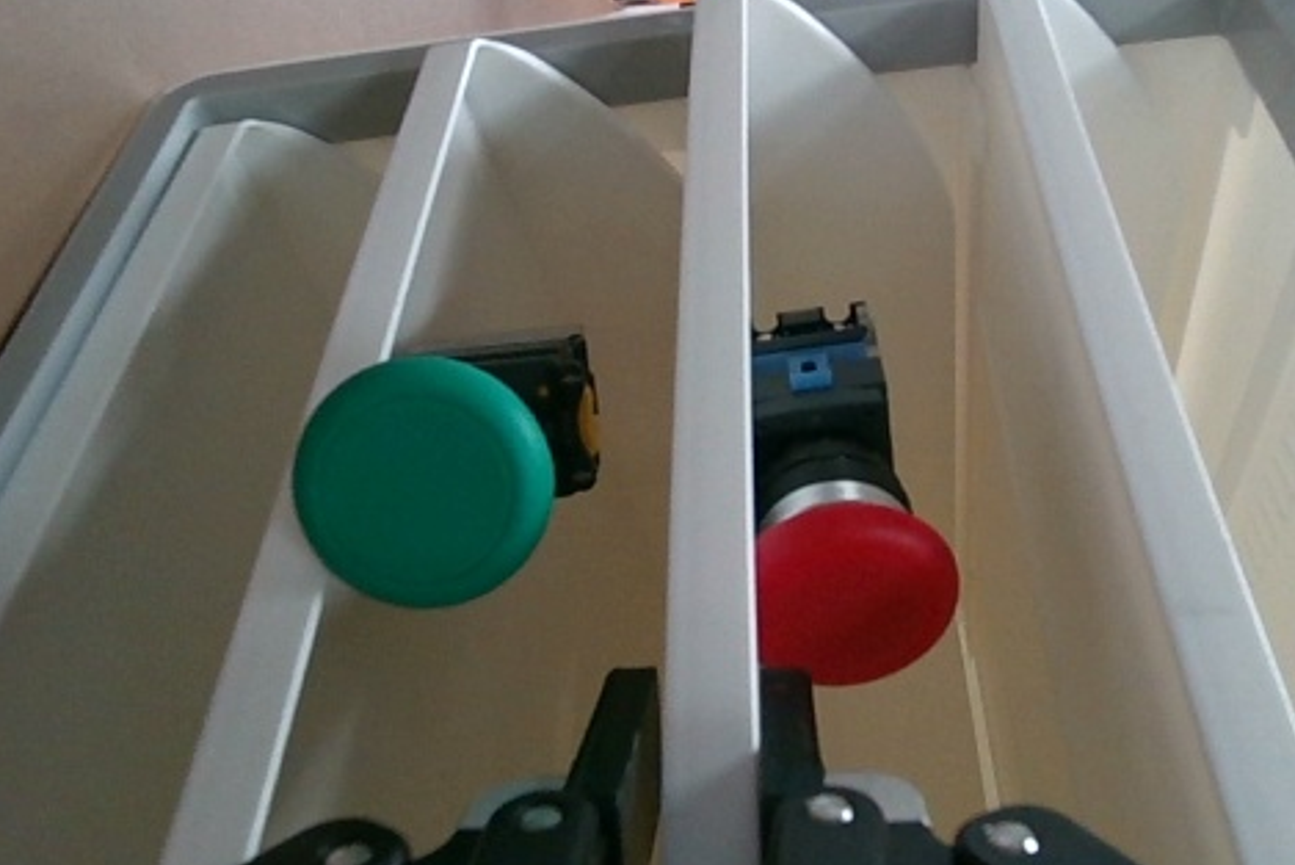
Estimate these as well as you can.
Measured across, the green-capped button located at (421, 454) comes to 4 cm.
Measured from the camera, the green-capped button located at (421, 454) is 16 cm away.
